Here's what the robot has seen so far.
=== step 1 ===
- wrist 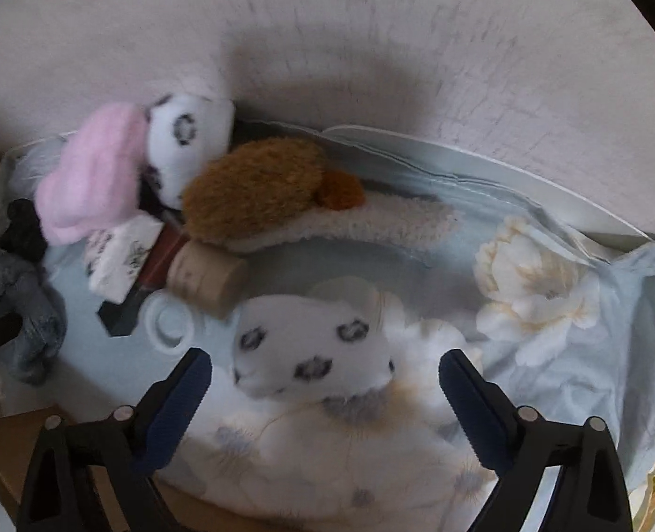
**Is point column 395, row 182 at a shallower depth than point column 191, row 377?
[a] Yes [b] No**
b

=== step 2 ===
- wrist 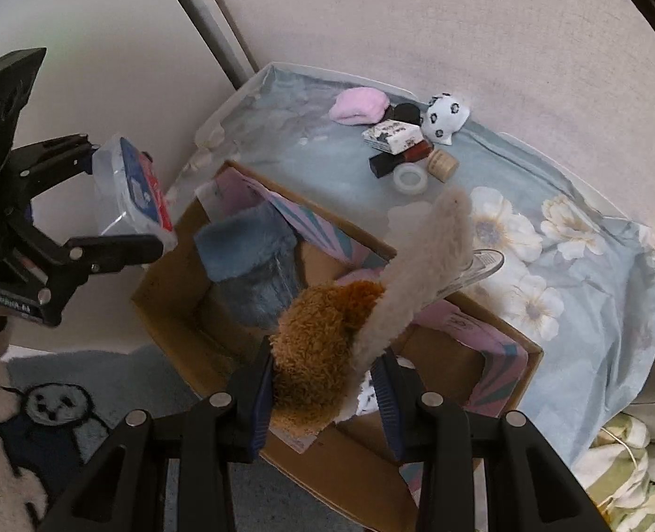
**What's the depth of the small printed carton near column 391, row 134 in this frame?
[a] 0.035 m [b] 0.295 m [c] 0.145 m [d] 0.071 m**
b

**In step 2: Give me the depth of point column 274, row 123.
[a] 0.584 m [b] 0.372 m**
b

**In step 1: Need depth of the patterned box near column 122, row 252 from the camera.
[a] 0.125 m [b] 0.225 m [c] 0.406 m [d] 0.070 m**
a

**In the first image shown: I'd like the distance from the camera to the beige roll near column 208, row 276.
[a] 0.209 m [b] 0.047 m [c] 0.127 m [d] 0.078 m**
c

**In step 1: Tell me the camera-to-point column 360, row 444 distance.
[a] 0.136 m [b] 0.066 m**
a

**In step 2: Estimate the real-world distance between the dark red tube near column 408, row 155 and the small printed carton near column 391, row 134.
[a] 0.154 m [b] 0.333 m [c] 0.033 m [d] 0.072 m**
c

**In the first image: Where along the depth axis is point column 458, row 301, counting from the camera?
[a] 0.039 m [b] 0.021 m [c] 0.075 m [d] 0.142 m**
d

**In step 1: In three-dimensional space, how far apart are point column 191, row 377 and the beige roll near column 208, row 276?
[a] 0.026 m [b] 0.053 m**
b

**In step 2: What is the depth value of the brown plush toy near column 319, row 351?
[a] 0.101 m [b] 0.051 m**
a

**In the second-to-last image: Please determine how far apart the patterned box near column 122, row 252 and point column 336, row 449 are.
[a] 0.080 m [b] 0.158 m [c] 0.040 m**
b

